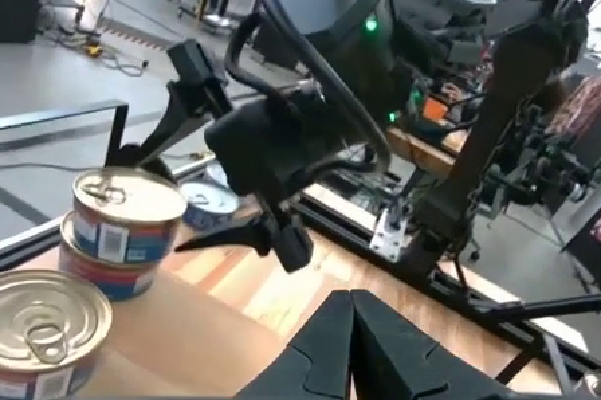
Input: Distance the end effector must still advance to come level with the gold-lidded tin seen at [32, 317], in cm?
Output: Roughly 14.5cm
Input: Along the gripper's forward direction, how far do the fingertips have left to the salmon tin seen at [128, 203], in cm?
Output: Roughly 23.4cm
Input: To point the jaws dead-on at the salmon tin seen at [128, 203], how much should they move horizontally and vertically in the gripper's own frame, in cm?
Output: Left by 15.8cm / down by 3.7cm
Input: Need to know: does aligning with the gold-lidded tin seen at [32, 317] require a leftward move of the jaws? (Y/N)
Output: Y
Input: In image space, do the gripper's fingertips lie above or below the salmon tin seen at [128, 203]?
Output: Below
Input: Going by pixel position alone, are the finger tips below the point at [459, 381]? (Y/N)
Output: N
